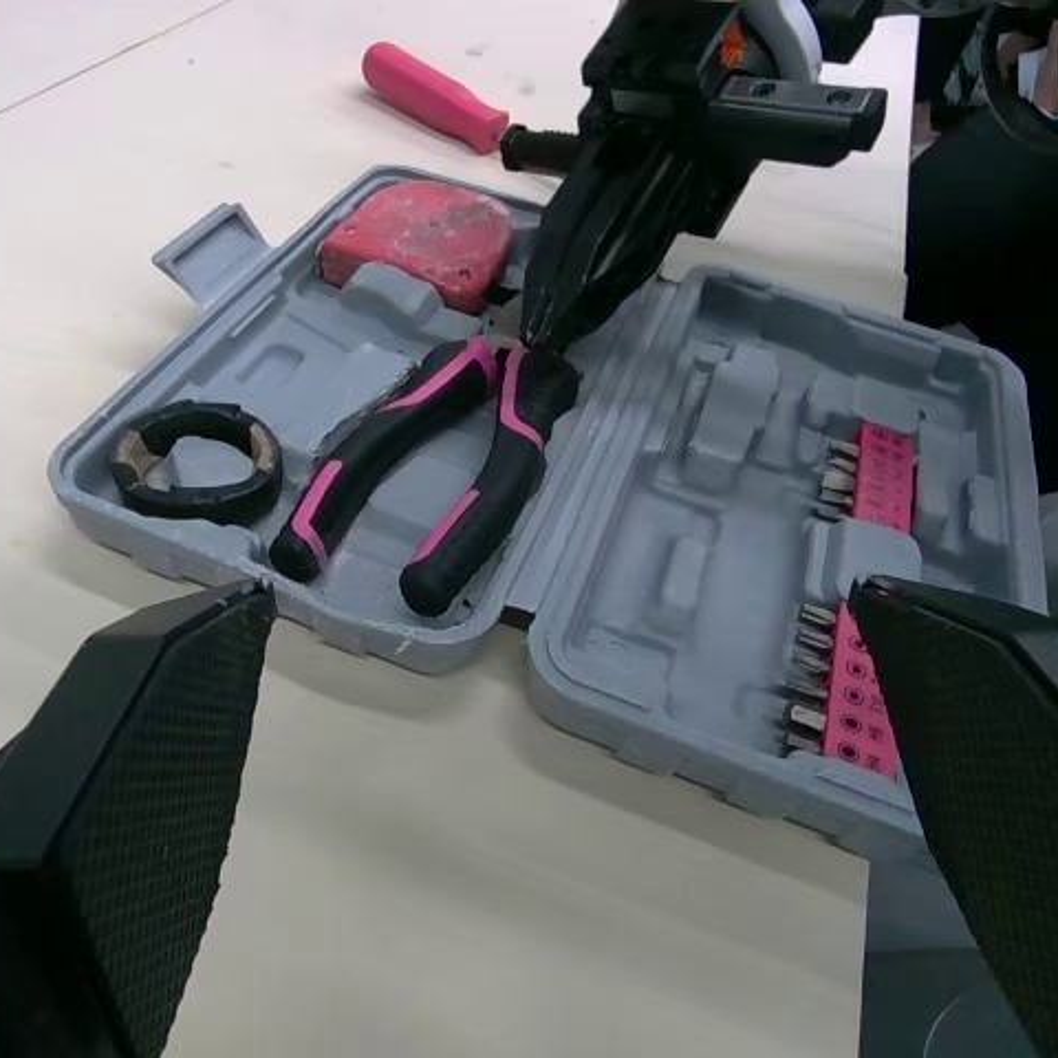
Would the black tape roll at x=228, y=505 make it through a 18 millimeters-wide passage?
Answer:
Nope.
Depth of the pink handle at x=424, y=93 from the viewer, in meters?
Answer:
0.417
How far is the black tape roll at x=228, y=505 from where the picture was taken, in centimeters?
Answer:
22.2
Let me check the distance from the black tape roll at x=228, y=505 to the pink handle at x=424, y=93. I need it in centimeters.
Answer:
28.6
